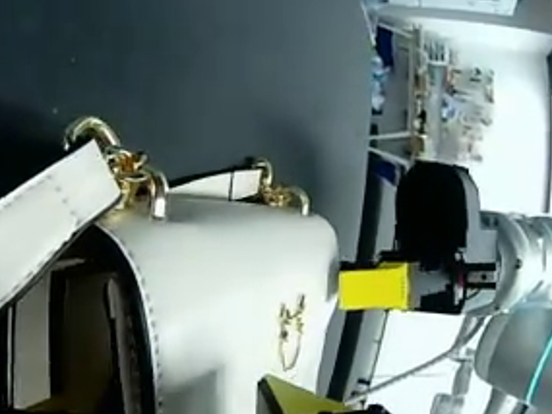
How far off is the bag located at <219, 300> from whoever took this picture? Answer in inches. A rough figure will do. The camera is 5 inches from the bag located at <219, 300>.
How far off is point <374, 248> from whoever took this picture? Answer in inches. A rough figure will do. The camera is 43 inches from point <374, 248>.
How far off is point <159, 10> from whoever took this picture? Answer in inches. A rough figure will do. The camera is 6 inches from point <159, 10>.
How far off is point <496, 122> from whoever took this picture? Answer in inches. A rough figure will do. The camera is 167 inches from point <496, 122>.
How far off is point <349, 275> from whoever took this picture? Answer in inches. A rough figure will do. The camera is 10 inches from point <349, 275>.
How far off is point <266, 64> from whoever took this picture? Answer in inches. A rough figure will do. The camera is 10 inches from point <266, 64>.
